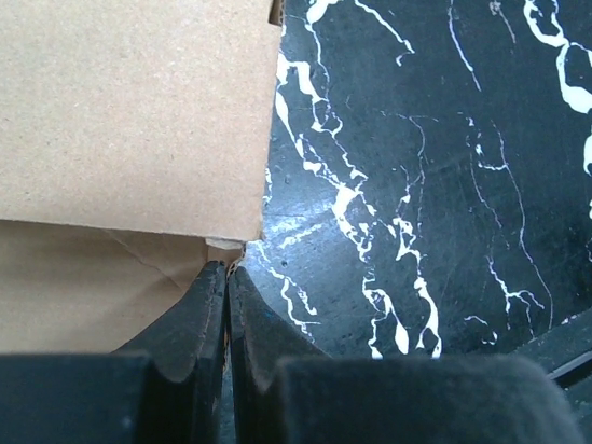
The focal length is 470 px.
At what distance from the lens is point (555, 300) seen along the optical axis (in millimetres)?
259

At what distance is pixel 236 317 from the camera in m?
0.10

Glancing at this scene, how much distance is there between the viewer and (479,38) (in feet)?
0.75

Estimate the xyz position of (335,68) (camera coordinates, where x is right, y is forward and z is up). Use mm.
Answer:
(17, 204, 66)

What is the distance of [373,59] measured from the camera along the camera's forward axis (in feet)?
0.69

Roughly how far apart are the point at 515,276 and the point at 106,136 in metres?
0.21

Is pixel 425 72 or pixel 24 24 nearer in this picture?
pixel 24 24

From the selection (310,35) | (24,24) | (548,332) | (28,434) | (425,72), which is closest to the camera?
(28,434)

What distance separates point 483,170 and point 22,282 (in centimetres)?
20.8

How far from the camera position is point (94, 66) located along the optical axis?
109 mm

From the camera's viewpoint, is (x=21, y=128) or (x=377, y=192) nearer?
(x=21, y=128)

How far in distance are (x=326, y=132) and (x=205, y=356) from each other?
144mm

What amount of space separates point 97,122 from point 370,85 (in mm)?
134

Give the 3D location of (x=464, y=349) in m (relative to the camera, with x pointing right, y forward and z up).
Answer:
(0.081, 0.241, -0.063)

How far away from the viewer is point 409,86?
218 millimetres

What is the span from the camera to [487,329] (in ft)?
0.80

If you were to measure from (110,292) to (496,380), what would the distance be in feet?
0.50

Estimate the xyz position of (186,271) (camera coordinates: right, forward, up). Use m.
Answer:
(-0.040, 0.167, -0.018)

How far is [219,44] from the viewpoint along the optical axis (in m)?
0.12

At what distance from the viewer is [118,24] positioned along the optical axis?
0.11 meters

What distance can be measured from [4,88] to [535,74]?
23.4 cm

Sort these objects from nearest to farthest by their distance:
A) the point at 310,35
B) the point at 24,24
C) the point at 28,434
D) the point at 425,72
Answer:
the point at 28,434
the point at 24,24
the point at 310,35
the point at 425,72

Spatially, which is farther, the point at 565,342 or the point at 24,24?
the point at 565,342
